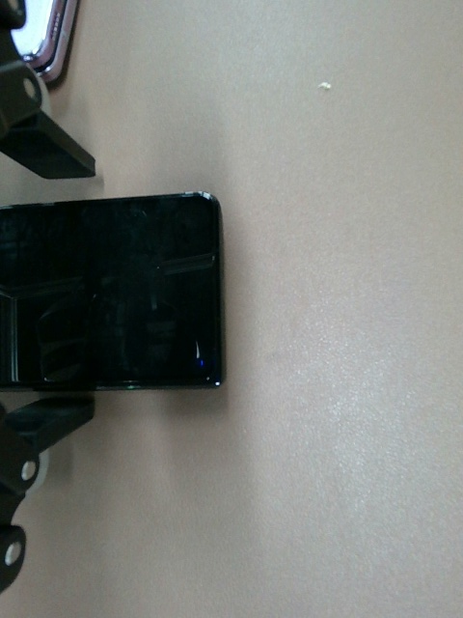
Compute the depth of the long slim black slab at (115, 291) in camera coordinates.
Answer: 12.8 centimetres.
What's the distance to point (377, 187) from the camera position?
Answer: 13.6 centimetres.
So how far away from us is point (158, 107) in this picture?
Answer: 15.2 centimetres.
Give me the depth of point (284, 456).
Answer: 12.6 centimetres.
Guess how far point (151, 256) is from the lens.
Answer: 12.8 centimetres.
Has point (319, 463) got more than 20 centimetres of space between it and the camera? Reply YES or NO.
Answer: NO.
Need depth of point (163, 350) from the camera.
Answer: 12.5 centimetres.
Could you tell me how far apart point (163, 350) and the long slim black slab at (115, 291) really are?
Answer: 2.6 centimetres.
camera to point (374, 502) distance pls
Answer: 12.1 centimetres.
